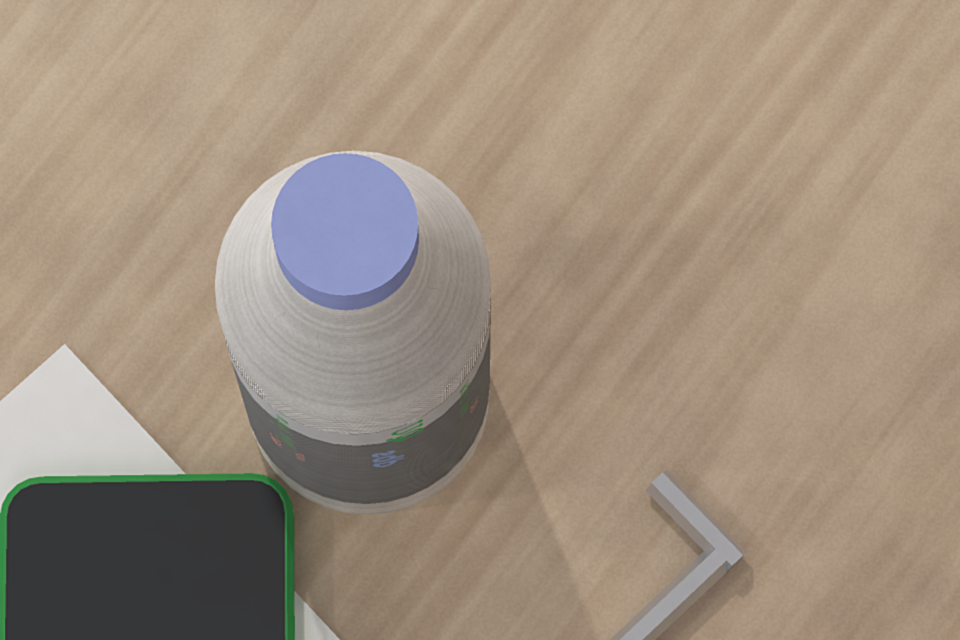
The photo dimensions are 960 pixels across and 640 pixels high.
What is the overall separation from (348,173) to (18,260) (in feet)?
0.623

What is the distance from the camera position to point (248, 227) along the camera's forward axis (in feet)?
2.594

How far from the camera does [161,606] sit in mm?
890

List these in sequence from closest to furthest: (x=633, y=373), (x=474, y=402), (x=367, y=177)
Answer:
(x=367, y=177), (x=474, y=402), (x=633, y=373)

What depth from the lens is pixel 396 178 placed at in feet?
2.469

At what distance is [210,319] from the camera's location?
917 millimetres

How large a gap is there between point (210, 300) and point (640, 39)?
0.128 metres

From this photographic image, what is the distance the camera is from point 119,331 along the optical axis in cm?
91.6

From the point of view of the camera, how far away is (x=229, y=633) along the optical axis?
0.889 metres

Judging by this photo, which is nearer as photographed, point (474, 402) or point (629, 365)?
point (474, 402)

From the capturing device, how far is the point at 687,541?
0.904 metres

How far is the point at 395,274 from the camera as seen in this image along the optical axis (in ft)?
2.453

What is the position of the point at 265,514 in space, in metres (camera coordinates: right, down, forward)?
(-0.052, 0.047, 0.895)

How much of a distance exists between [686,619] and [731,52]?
0.145 meters

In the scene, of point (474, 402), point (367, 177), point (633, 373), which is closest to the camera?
point (367, 177)

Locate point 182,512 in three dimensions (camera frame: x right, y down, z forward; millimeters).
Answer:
(-72, 47, 896)

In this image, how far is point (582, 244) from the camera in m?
0.921

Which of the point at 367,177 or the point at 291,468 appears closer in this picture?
the point at 367,177

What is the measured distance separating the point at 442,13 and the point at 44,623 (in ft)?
0.606

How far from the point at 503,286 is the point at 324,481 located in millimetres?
80

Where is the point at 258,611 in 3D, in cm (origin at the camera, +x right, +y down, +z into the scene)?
(-5.4, 7.0, 89.0)

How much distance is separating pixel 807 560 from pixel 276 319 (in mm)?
185

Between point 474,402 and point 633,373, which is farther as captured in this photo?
point 633,373
